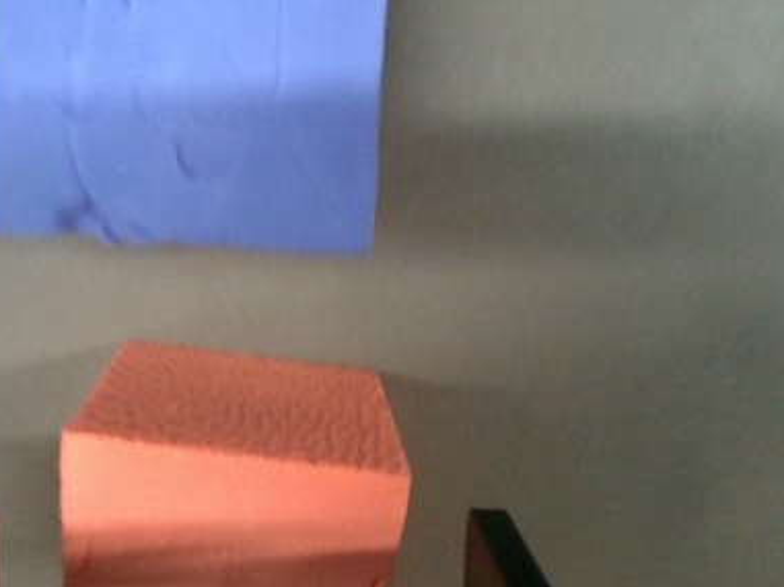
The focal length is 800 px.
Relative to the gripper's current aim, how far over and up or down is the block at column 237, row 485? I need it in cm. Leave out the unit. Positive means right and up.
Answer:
(0.3, 2.7)
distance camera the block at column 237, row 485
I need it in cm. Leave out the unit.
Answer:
13.2
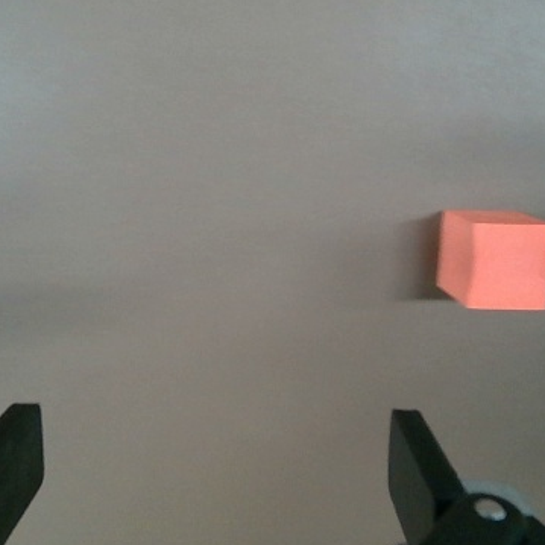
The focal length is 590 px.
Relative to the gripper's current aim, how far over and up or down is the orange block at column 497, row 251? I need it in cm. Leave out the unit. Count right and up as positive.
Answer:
(17.8, 1.9)
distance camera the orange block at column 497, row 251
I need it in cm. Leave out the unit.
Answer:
40.6
